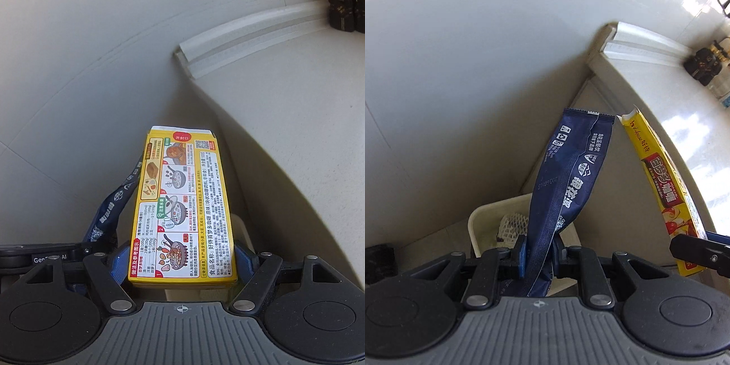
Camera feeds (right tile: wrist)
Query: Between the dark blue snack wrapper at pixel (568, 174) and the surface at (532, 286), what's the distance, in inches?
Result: 2.9 in
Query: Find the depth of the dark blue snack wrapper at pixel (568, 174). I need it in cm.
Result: 12.7 cm
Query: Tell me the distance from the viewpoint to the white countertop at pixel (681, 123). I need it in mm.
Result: 295 mm
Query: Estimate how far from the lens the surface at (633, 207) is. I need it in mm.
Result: 402 mm
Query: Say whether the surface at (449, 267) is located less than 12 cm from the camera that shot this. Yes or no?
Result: yes
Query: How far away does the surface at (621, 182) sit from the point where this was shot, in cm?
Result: 40.8 cm
